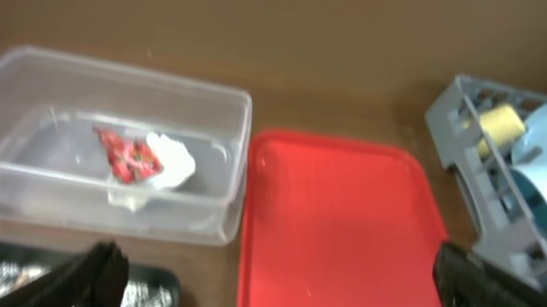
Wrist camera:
Question: For the red tray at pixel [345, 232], what's the left/right correction for the gripper (centimetres)? Positive means right.
Answer: 9.1

Question: What is the forward (approach-axis) distance from the jaw tips to the red tray (centimetres)?
Answer: 27.5

